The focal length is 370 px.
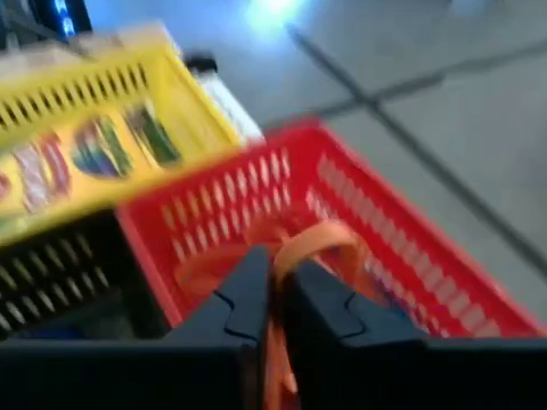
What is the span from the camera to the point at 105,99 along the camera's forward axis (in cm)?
23.1

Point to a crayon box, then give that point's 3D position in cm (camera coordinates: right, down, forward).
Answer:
(52, 160), at (-12.8, -2.6, 20.6)

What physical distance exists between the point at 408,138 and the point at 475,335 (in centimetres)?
150.4

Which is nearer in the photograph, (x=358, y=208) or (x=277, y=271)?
(x=277, y=271)

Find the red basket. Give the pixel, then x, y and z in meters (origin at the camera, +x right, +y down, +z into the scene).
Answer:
[396, 238], at (0.057, 0.016, 0.178)

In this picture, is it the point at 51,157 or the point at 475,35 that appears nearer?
the point at 51,157

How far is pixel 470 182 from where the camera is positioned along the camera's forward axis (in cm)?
142.9

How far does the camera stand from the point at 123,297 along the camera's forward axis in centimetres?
18.4

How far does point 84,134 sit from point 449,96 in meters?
1.86

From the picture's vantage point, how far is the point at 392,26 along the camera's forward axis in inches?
84.92

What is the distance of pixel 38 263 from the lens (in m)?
0.16

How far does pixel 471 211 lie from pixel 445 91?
2.334ft

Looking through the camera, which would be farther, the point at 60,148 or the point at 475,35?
the point at 475,35

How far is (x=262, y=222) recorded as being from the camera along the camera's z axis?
20.8 centimetres

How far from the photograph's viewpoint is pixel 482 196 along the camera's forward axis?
1394 mm

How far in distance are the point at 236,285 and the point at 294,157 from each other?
0.432 ft

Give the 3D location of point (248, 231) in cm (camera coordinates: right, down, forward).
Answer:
(-1.4, 1.5, 20.6)

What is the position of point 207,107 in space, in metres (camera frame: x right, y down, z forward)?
(-0.037, -0.054, 0.205)

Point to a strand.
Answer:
[274, 335]

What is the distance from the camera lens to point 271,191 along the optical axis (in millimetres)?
206
